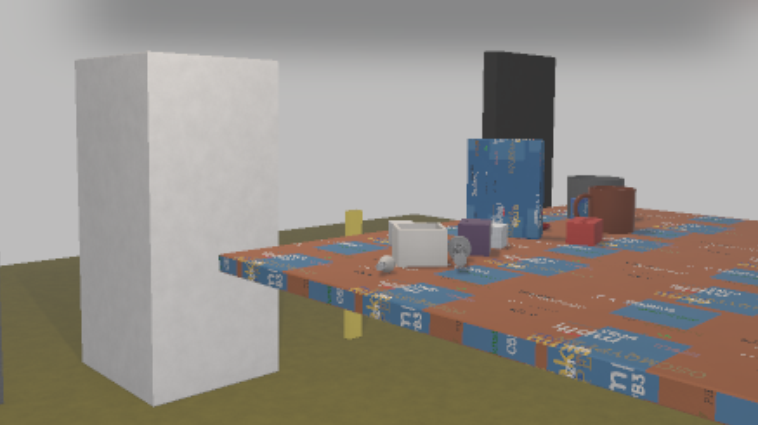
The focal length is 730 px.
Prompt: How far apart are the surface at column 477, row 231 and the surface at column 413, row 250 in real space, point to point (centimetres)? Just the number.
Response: 14.3

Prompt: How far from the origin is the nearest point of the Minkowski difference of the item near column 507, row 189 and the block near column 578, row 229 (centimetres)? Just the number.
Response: 5.6

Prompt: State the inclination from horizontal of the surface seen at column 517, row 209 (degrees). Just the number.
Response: 90

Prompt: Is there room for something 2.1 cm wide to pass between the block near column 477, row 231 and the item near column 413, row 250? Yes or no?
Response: yes

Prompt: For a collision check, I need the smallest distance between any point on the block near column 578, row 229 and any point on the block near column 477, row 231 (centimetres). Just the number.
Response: 16.0

